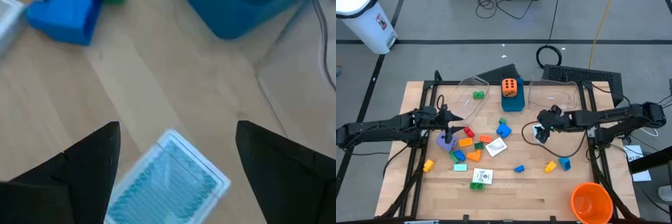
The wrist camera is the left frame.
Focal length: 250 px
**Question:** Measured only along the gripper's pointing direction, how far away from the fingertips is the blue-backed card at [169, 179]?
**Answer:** 73 mm.

